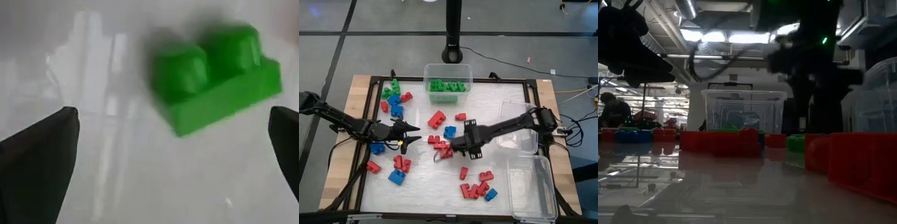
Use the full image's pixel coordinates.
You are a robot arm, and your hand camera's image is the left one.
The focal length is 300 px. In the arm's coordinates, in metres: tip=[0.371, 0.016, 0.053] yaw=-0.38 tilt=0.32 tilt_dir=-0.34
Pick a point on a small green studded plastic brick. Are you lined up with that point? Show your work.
Small green studded plastic brick: at (213, 88)
Where the gripper would land: (133, 78)
Offset right in the picture ≈ 0.032 m
Offset up in the picture ≈ 0.001 m
Picture right, in the arm's axes = (cos(yaw), sin(yaw)) = (cos(-0.38), sin(-0.38)) = (0.929, -0.371)
Picture up, in the arm's axes = (-sin(yaw), cos(yaw)) = (0.371, 0.929)
Move = offset right · picture right + offset up · picture up = 0.032 · (0.929, -0.371) + 0.001 · (0.371, 0.929) = (0.030, -0.011) m
Goal = tip + move = (0.371, 0.016) + (0.030, -0.011) = (0.401, 0.005) m
Length of the move = √(0.030² + (-0.011)²) = 0.032 m
Lined up (within 0.02 m)? 0.032 ≥ 0.02, so no
